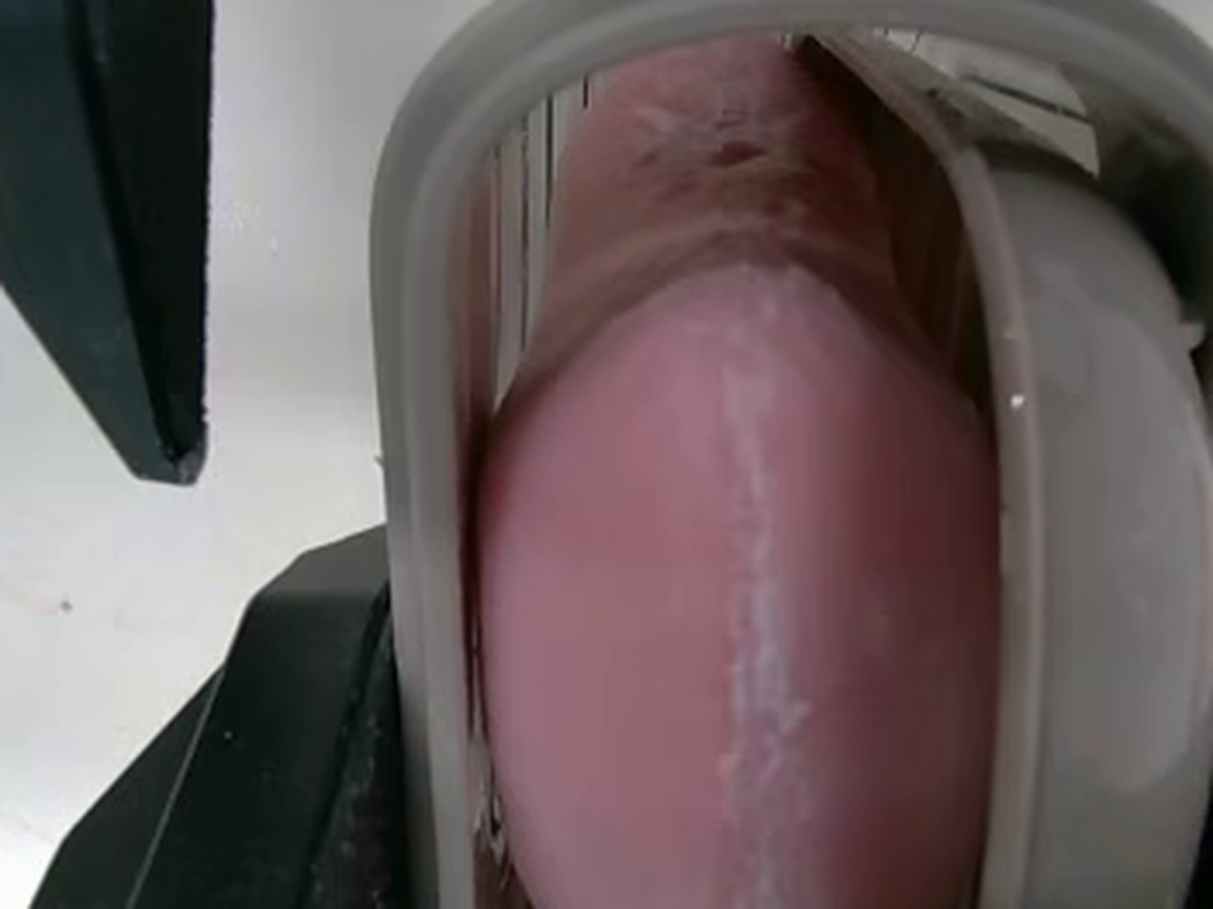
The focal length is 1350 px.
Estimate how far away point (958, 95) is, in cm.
6.8
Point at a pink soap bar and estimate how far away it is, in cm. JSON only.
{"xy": [737, 482], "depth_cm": 5.6}
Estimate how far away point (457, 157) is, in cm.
6.5
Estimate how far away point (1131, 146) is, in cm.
6.9
